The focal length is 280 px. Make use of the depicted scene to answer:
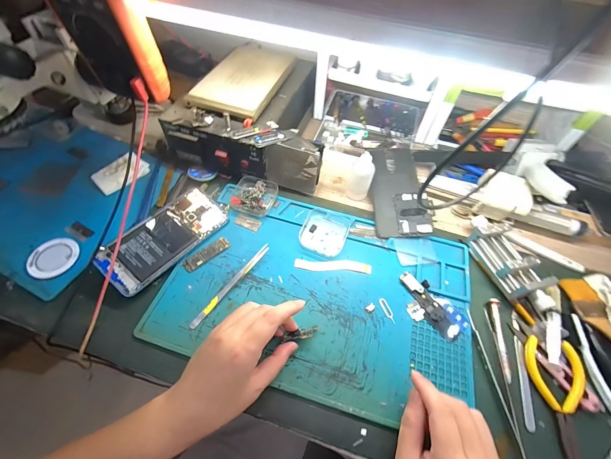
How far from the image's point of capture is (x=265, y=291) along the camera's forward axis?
0.35m

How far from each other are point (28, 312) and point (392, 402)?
42.6cm

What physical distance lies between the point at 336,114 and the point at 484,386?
475mm

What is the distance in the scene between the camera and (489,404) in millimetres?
292

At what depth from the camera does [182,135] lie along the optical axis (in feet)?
1.35

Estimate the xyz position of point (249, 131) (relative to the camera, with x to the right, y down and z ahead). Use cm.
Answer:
(-7.8, -13.8, 39.3)

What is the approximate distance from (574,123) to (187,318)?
0.63 meters

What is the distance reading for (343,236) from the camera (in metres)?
0.40

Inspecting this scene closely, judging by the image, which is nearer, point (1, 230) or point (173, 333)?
point (173, 333)

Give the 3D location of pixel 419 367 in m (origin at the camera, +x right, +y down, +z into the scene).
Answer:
(0.127, 0.154, 0.313)

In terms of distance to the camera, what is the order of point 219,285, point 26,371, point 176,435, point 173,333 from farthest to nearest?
point 26,371 > point 219,285 > point 173,333 > point 176,435

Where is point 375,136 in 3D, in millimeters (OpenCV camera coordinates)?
(131, -176, 527)

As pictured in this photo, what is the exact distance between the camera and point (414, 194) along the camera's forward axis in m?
0.42

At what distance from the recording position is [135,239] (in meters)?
0.36

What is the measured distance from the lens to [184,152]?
17.11 inches

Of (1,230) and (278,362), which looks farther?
(1,230)

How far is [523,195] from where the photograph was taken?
0.40 m

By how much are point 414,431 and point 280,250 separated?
9.61 inches

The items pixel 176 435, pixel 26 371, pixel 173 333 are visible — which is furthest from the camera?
pixel 26 371

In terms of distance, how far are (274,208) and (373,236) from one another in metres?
0.15

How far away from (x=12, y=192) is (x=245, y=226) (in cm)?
35.5

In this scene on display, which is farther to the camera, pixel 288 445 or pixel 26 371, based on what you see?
pixel 26 371

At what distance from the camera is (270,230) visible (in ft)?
1.33
